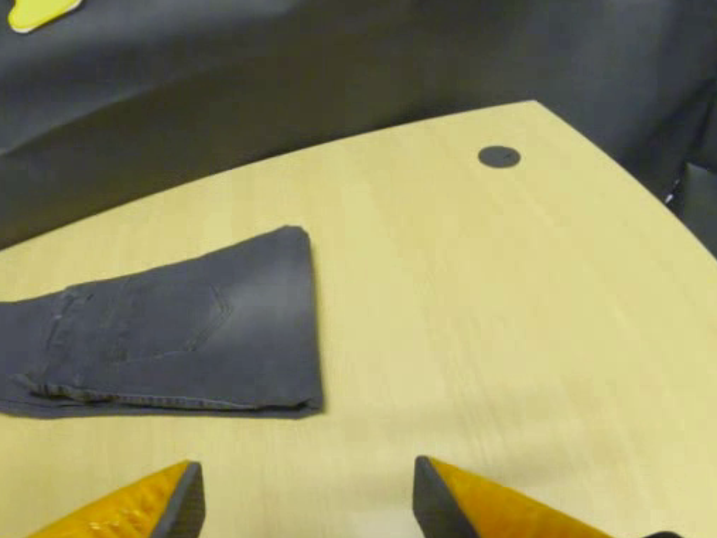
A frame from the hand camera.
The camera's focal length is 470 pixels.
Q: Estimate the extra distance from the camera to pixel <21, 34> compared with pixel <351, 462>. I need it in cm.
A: 9.4
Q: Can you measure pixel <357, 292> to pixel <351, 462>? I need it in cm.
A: 18.5
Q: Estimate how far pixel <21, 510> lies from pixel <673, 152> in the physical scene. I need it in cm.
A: 119.8
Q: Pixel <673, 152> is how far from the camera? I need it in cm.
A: 73.5
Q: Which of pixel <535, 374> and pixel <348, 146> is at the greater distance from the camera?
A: pixel <348, 146>
